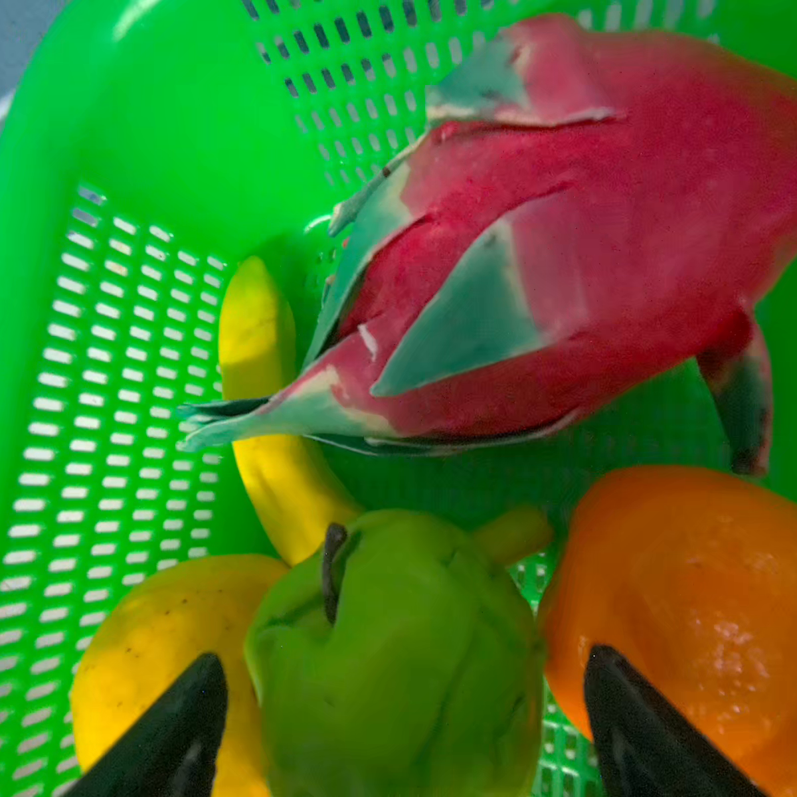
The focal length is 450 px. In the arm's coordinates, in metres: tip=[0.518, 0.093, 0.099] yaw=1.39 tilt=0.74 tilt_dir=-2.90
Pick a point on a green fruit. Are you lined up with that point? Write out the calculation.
Green fruit: at (398, 693)
Where the gripper would land if lowered straight down: (393, 673)
Offset right in the picture ≈ 0.006 m
Offset up in the picture ≈ 0.002 m
Picture right, in the arm's axes = (cos(yaw), sin(yaw)) = (cos(1.39), sin(1.39)) = (0.180, 0.984)
Picture up, in the arm's axes = (-sin(yaw), cos(yaw)) = (-0.984, 0.180)
Move = offset right × picture right + offset up × picture up = 0.006 × (0.180, 0.984) + 0.002 × (-0.984, 0.180) = (-0.001, 0.006) m
New position = tip + move = (0.518, 0.093) + (-0.001, 0.006) = (0.517, 0.099) m
Distance to move = √((-0.001)² + 0.006²) = 0.006 m
Lined up (within 0.02 m)? 0.006 < 0.02, so yes
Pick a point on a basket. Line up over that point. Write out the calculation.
Basket: at (199, 120)
Where the gripper would land if lowered straight down: (393, 673)
Offset right in the picture ≈ -0.067 m
Offset up in the picture ≈ 0.149 m
Picture right, in the arm's axes = (cos(yaw), sin(yaw)) = (cos(1.39), sin(1.39)) = (0.180, 0.984)
Picture up, in the arm's axes = (-sin(yaw), cos(yaw)) = (-0.984, 0.180)
Move = offset right × picture right + offset up × picture up = -0.067 × (0.180, 0.984) + 0.149 × (-0.984, 0.180) = (-0.159, -0.039) m
New position = tip + move = (0.518, 0.093) + (-0.159, -0.039) = (0.359, 0.054) m
Distance to move = √((-0.159)² + (-0.039)²) = 0.164 m
Already lined up (within 0.02 m)? 0.164 ≥ 0.02, so no
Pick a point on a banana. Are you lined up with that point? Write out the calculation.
Banana: at (301, 499)
Where the gripper would land if lowered straight down: (393, 673)
Offset right in the picture ≈ -0.047 m
Offset up in the picture ≈ 0.035 m
Picture right, in the arm's axes = (cos(yaw), sin(yaw)) = (cos(1.39), sin(1.39)) = (0.180, 0.984)
Picture up, in the arm's axes = (-sin(yaw), cos(yaw)) = (-0.984, 0.180)
Move = offset right × picture right + offset up × picture up = -0.047 × (0.180, 0.984) + 0.035 × (-0.984, 0.180) = (-0.043, -0.040) m
New position = tip + move = (0.518, 0.093) + (-0.043, -0.040) = (0.475, 0.053) m
Distance to move = √((-0.043)² + (-0.040)²) = 0.059 m
Lined up (within 0.02 m)? 0.059 ≥ 0.02, so no
